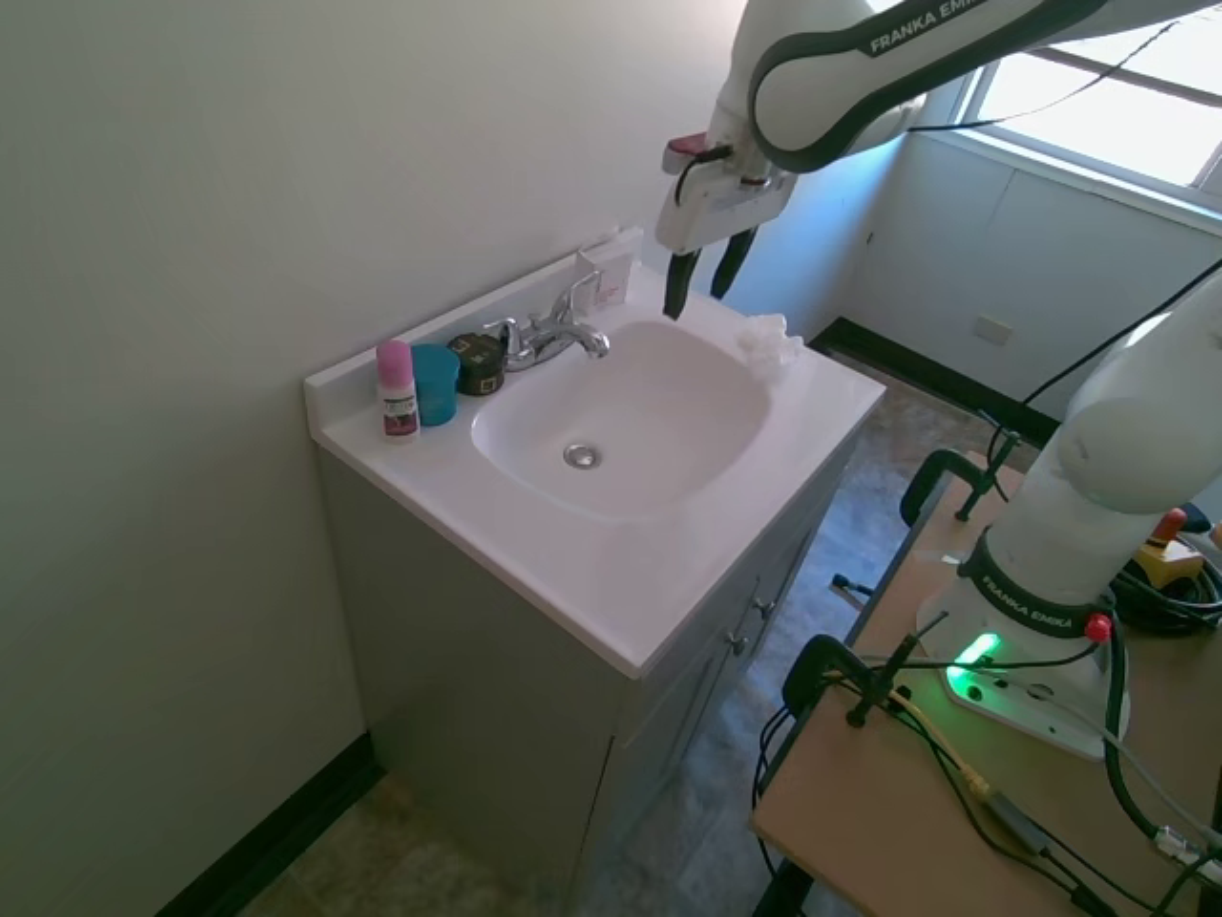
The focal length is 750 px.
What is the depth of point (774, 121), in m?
0.60
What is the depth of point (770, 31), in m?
0.66
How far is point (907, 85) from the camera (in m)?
0.55
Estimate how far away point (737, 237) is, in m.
0.87
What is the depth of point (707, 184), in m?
0.72
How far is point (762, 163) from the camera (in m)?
0.73
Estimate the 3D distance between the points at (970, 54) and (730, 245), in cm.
37.8
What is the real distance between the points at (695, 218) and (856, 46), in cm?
22.2
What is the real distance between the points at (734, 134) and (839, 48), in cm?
17.1
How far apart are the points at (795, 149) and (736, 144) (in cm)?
13.7
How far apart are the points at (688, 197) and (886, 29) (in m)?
0.23
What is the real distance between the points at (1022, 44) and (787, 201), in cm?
35.8
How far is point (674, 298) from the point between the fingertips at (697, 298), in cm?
5.1
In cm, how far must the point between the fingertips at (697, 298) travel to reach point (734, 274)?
5.3
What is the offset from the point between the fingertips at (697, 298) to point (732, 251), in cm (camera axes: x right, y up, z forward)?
3.9, 5.3, -1.2
